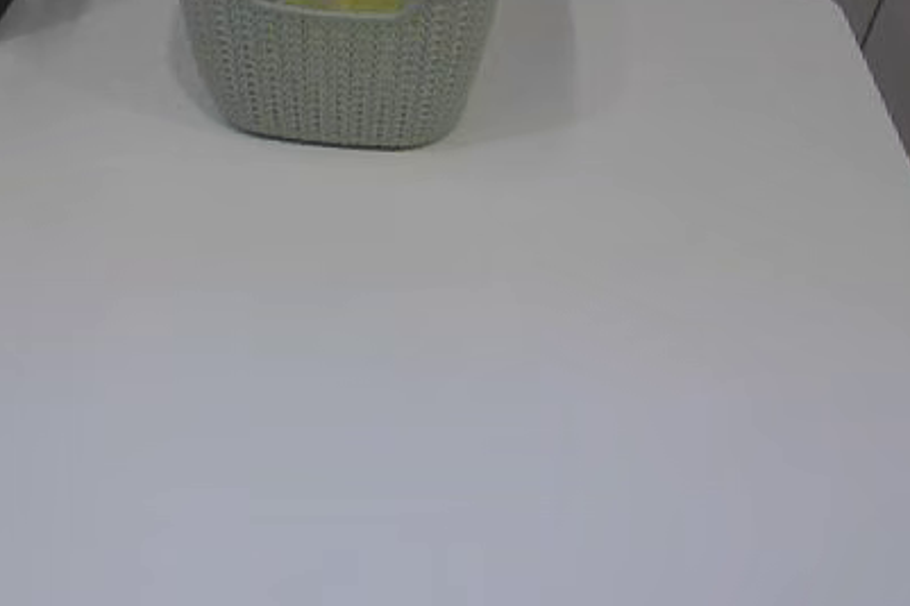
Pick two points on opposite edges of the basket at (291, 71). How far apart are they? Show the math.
Actual size ≈ 13.4 cm
Edge pixels: (196, 57), (479, 57)
Size in pixels = 479 - 196 = 283 px
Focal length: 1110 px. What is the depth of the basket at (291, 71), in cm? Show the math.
Distance from the camera = focal length · actual size / size in pixels = 1110 · 13.4 / 283 = 52.6 cm
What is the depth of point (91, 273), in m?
0.480
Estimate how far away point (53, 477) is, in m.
0.410
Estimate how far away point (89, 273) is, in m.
0.480
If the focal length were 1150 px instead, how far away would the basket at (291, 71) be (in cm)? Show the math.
Distance from the camera = focal length · actual size / size in pixels = 1150 · 13.4 / 283 = 54.5 cm
